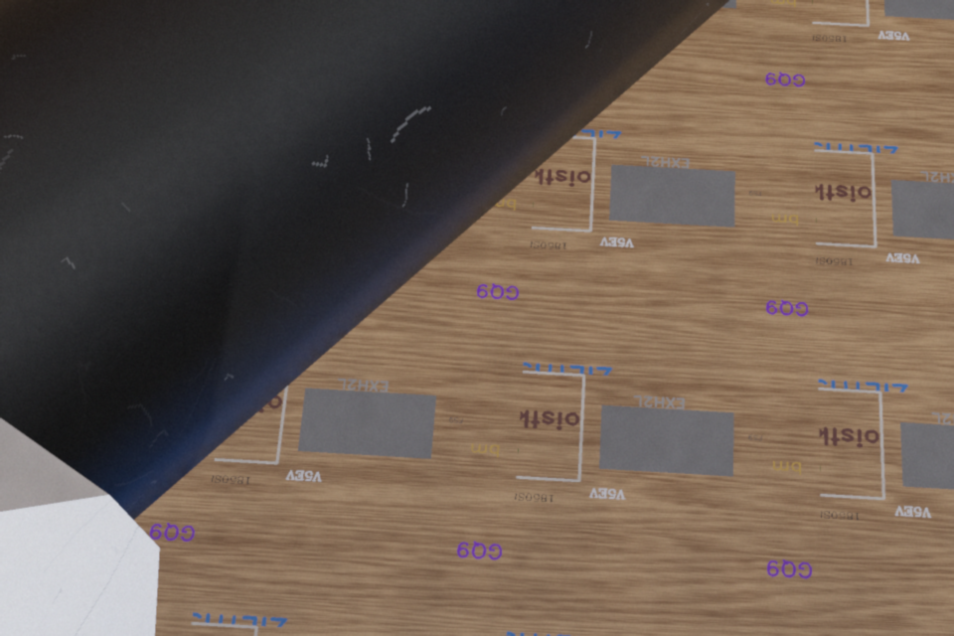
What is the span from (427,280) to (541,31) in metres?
1.313

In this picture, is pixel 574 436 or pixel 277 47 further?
pixel 574 436

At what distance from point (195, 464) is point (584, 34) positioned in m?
0.109

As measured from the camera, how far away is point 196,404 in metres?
0.332

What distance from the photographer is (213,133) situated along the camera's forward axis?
0.333m

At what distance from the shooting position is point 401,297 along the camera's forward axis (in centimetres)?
169.7

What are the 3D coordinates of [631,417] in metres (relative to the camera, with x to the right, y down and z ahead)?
(0.109, 0.070, 1.644)

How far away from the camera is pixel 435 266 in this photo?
5.615 ft

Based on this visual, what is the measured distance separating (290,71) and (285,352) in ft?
0.138

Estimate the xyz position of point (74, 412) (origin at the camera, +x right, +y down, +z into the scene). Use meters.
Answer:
(-0.053, 0.012, 0.307)

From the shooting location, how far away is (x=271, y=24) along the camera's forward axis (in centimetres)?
35.0

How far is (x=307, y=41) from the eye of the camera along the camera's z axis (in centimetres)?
35.2

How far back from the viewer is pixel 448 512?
63.13 inches

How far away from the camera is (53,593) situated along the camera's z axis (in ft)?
0.899

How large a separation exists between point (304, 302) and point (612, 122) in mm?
1446

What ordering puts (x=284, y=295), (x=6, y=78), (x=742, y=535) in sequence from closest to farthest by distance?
1. (x=6, y=78)
2. (x=284, y=295)
3. (x=742, y=535)

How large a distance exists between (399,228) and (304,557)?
123.3cm

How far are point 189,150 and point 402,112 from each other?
46 millimetres

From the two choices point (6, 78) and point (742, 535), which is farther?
point (742, 535)

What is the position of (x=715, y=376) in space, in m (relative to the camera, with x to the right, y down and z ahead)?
(0.169, 0.041, 1.663)

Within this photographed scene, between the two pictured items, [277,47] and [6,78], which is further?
[277,47]

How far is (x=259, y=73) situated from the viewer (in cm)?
34.3

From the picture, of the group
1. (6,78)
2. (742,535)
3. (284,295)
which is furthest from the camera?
(742,535)
